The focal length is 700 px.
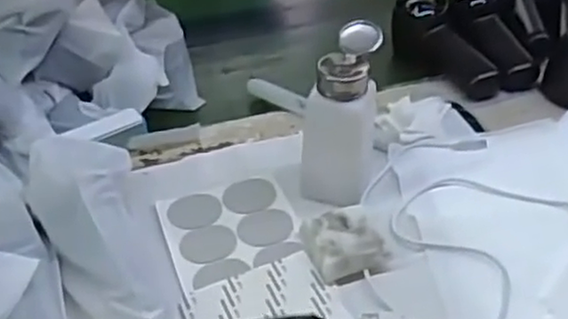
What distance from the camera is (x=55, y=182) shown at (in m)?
0.533

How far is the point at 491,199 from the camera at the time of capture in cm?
61.7

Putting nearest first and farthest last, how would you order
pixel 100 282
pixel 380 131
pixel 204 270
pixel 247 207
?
pixel 100 282 < pixel 204 270 < pixel 247 207 < pixel 380 131

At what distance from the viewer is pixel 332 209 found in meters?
0.589

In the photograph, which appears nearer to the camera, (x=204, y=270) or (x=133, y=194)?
(x=204, y=270)

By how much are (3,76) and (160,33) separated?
0.173m

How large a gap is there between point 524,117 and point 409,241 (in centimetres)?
21.8

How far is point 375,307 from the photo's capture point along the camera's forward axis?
20.63 inches

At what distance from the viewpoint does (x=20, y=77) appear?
0.658 meters

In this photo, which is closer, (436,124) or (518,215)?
(518,215)

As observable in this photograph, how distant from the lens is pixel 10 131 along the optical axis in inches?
24.20

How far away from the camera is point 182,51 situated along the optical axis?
2.475 ft

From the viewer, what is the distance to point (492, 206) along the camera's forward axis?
609mm

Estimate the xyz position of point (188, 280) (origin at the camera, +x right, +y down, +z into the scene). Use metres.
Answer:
(-0.075, 0.095, 0.546)

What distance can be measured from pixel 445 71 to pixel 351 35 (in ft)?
0.757

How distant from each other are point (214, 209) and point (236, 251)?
5.3 cm

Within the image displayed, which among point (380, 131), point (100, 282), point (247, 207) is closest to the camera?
point (100, 282)

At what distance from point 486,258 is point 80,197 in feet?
1.035

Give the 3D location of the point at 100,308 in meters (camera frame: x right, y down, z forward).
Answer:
(-0.130, 0.106, 0.489)

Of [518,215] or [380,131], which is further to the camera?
[380,131]

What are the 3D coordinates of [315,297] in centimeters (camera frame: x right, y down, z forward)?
(2.3, 10.4, 53.0)

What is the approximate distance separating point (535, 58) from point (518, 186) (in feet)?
0.612

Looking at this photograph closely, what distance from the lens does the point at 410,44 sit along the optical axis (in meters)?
0.799
